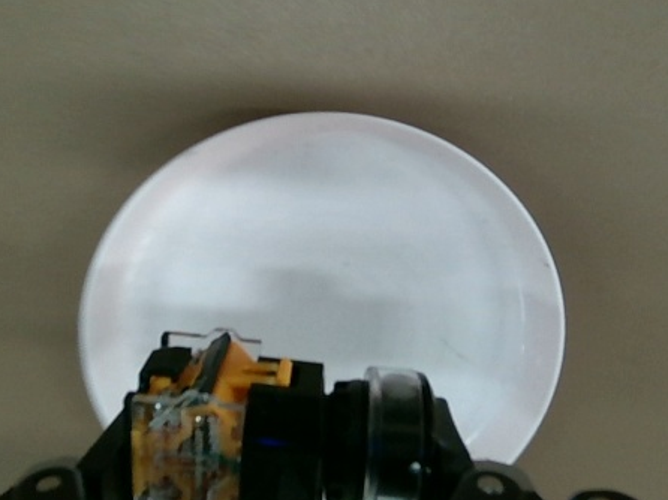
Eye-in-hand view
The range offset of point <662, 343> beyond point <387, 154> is 3.4 cm.
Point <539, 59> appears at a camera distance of 20.8 cm.
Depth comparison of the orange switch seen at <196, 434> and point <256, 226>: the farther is point <256, 226>.
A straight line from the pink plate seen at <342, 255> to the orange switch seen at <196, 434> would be 11.7 cm long.
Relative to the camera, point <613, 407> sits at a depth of 25.7 cm.
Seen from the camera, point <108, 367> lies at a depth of 23.0 cm.
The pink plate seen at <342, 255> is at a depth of 22.9 cm.
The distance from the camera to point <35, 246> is 22.7 cm.
